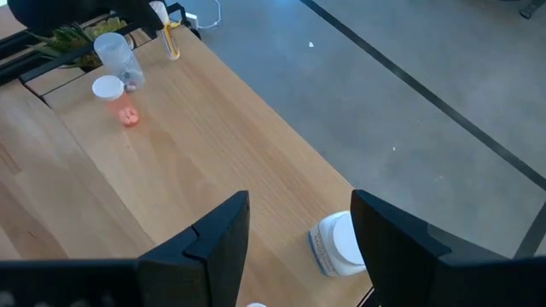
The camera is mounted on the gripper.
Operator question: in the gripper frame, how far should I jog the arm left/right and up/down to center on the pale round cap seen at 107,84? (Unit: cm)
17.7 left, then 2.6 up
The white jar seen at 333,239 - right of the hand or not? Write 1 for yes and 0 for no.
1
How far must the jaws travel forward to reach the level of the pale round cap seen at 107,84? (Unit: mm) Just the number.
175
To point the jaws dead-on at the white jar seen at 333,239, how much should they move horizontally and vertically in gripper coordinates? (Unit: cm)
3.0 right, then 7.8 down
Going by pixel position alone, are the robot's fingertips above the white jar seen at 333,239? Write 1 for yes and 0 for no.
1
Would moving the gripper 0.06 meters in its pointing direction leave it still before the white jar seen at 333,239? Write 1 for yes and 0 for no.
1
